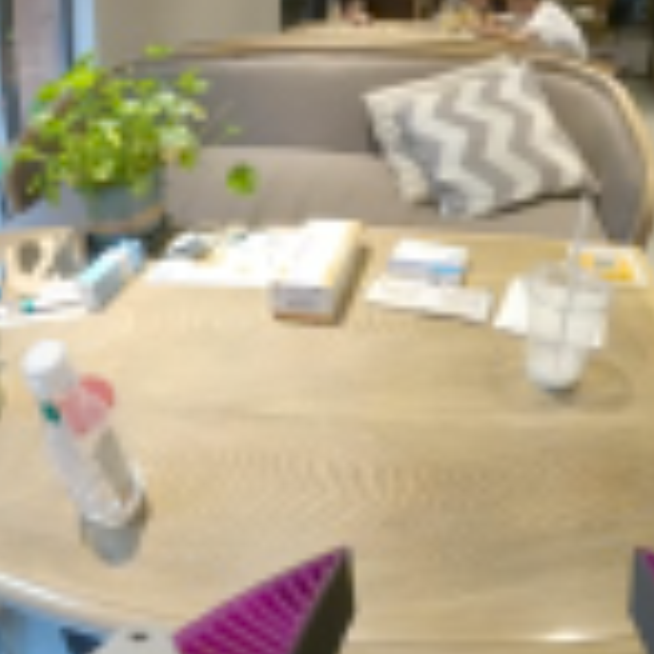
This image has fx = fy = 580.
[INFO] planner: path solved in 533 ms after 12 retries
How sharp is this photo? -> The photo is quite blurry, with little fine detail visible.
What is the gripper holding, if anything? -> The gripper isn't holding anything.
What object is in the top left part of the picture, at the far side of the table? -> A potted green plant
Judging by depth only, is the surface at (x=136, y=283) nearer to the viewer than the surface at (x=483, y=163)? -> yes
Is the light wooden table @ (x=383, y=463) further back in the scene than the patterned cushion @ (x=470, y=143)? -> no
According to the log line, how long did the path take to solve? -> The path was solved in 533 ms.
